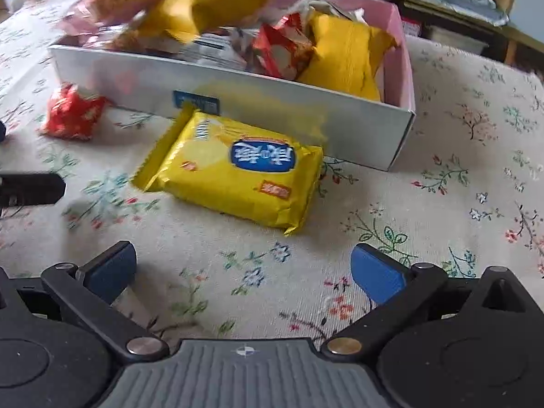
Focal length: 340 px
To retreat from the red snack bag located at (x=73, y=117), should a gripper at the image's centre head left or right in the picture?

right

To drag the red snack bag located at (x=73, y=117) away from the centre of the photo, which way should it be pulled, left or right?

left

